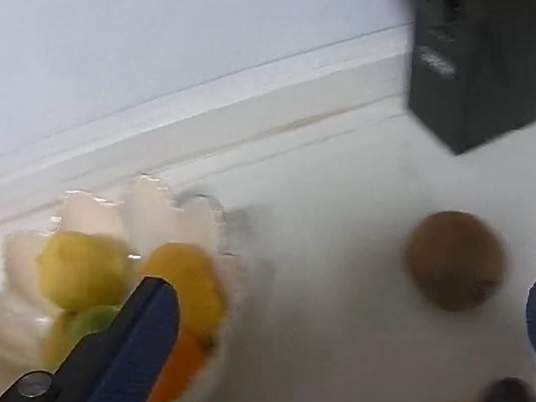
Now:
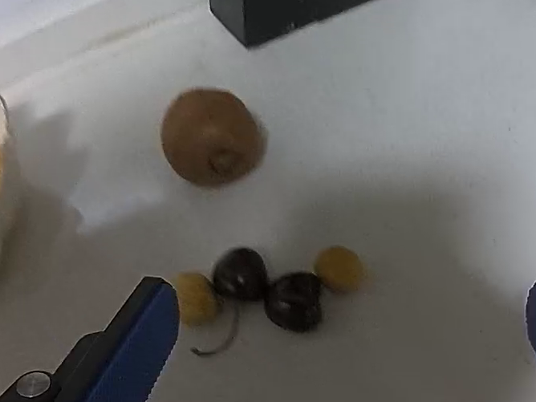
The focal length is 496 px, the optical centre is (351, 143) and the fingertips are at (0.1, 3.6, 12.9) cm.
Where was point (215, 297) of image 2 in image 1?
out of view
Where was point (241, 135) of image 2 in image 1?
[495, 262]
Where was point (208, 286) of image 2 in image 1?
out of view
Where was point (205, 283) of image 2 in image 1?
out of view
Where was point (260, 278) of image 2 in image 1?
out of view
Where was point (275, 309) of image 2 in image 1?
out of view
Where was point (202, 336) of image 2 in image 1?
out of view
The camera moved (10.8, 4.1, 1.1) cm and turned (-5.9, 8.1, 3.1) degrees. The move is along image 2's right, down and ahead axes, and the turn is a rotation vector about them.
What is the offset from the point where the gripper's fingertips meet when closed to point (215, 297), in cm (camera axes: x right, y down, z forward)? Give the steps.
Same point in image 1: out of view, so can't triangulate
Estimated depth ≈ 22.4 cm
Right of the camera ≈ -6.5 cm
Down from the camera ≈ 7.4 cm
Offset = (right, down, depth) − fingertips = (-6.5, 7.4, 22.4) − (0.1, 3.6, 12.9) = (-6.6, 3.8, 9.5) cm
Between the fingers? no
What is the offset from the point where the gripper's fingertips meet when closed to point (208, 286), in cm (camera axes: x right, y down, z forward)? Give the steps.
Same point in image 1: out of view, so can't triangulate
Estimated depth ≈ 22.4 cm
Right of the camera ≈ -6.9 cm
Down from the camera ≈ 6.9 cm
Offset = (right, down, depth) − fingertips = (-6.9, 6.9, 22.4) − (0.1, 3.6, 12.9) = (-7.0, 3.3, 9.5) cm
Between the fingers? no
